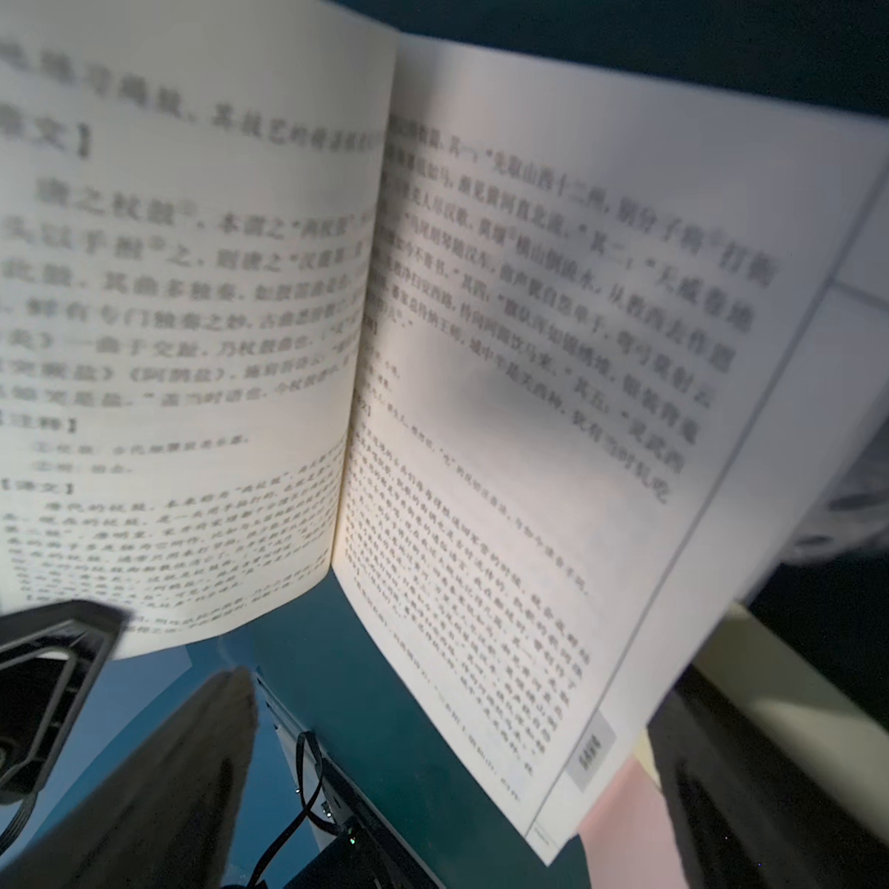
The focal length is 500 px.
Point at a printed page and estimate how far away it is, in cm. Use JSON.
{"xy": [672, 275], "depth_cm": 7.9}
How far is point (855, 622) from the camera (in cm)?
7.8
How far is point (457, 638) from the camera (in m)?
0.143
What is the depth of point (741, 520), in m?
0.082
